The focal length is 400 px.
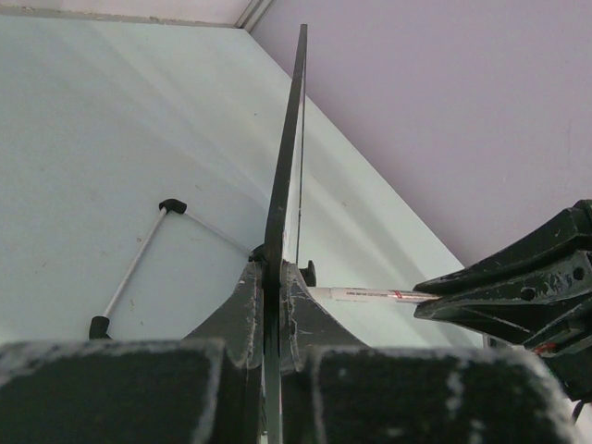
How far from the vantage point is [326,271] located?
18.67 inches

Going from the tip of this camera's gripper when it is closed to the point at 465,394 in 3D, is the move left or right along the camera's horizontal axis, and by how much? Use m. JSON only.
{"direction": "right", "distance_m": 0.022}

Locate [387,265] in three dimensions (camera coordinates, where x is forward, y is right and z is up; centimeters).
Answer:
(59.2, 13.3, -6.3)

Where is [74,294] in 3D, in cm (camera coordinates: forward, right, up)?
(25.5, -14.6, -4.8)

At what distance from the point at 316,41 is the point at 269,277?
0.786 meters

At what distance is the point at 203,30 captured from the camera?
660 mm

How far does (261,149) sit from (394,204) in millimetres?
335

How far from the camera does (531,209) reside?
798mm

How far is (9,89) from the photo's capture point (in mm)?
318

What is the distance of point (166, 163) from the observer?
1.300 feet

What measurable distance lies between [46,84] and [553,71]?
0.764m

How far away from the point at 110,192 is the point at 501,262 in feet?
0.996

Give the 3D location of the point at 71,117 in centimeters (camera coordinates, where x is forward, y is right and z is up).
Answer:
(34.6, -20.1, 9.4)

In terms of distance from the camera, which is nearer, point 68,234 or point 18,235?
point 18,235

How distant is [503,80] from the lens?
725 mm

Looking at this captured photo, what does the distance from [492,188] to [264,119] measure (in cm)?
48.9

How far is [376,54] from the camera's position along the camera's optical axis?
77.8cm

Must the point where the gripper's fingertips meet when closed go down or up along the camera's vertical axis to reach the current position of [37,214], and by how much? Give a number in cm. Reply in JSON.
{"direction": "up", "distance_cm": 2.5}

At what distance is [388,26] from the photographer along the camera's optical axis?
0.752 m

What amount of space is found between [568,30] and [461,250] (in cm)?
44.1

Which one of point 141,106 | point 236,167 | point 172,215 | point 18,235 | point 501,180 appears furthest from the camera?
point 501,180

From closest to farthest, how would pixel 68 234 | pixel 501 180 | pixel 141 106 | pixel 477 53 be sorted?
pixel 68 234, pixel 141 106, pixel 477 53, pixel 501 180

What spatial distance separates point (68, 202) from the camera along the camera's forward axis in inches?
11.57

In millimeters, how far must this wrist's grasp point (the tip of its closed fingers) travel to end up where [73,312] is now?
172

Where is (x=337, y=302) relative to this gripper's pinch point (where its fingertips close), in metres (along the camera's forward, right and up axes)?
(0.305, 0.054, -0.071)

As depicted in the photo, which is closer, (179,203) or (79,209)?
(79,209)

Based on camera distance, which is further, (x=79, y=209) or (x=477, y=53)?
(x=477, y=53)
